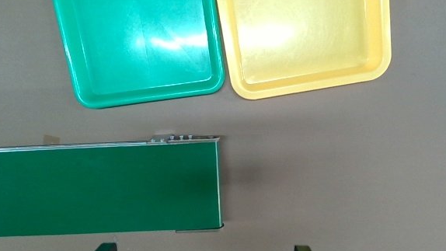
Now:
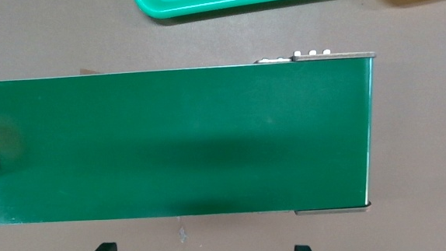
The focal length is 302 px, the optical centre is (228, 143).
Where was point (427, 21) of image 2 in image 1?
[267, 109]
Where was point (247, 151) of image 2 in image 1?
[144, 195]
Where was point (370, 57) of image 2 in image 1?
[215, 142]
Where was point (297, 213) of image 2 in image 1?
[176, 232]
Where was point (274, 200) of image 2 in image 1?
[162, 223]
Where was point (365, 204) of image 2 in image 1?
[219, 227]
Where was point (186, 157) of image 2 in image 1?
[107, 198]
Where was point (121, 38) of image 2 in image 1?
[71, 117]
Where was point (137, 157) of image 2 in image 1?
[77, 198]
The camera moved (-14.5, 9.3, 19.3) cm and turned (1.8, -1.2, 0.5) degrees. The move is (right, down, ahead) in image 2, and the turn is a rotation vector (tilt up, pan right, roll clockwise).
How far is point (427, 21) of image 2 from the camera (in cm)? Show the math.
In image 1: (267, 109)
Lens distortion: small
Without the rotation = (267, 109) rotated by (-1.8, 1.2, -0.5) degrees = (273, 118)
Parallax in x = 273 - 427 = -154 px
Pixels from centre = 273 - 228 = 45 px
Depth = (focal length · move right - pixels from centre · move ahead) / parallax = (302 · (-14.5) - 45 · 19.3) / (-154) = (-4379 - 868.5) / (-154) = -5247.5 / (-154) = 34.1 cm
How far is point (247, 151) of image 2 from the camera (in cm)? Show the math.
In image 1: (144, 195)
Lens distortion: small
Without the rotation = (144, 195) rotated by (-1.8, 1.2, -0.5) degrees = (151, 205)
Parallax in x = 151 - 247 = -96 px
Pixels from centre = 151 - 228 = -77 px
Depth = (focal length · move right - pixels from centre · move ahead) / parallax = (302 · (-14.5) - (-77) · 19.3) / (-96) = (-4379 - (-1486.1)) / (-96) = -2892.9 / (-96) = 30.1 cm
